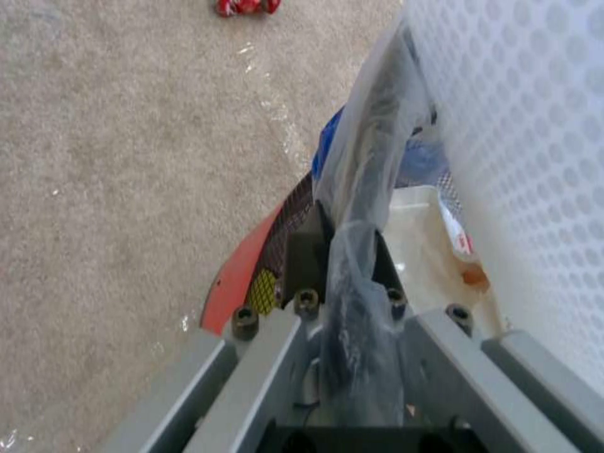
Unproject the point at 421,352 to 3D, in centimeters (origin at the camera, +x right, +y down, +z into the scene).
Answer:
(3.4, 2.7, 8.7)

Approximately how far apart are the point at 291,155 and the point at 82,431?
375 millimetres

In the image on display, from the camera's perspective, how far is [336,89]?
61.7 centimetres

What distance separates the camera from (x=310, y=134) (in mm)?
546

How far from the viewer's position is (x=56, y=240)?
332 millimetres

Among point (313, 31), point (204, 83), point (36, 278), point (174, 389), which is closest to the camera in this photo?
point (174, 389)

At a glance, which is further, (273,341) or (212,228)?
(212,228)

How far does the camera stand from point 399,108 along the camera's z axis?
128 mm

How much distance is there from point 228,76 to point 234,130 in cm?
8.1

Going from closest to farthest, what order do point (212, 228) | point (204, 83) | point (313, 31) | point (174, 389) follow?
point (174, 389) → point (212, 228) → point (204, 83) → point (313, 31)

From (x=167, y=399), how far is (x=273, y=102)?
0.50 metres

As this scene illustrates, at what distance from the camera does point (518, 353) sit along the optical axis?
0.255 ft

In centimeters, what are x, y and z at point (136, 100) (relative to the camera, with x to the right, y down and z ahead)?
(-22.7, -12.9, 42.5)

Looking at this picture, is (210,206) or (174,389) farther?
(210,206)

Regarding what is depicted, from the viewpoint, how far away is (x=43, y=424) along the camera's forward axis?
0.926 feet

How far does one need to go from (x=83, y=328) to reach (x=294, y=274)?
0.31 m

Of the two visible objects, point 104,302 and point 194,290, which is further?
point 194,290

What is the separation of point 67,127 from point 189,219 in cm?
16.6

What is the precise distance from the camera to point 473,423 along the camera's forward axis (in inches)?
2.69

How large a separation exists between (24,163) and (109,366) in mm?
197

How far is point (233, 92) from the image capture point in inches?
19.77

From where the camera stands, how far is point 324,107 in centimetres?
58.4

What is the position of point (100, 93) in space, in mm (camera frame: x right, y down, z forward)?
(-265, -130, 407)
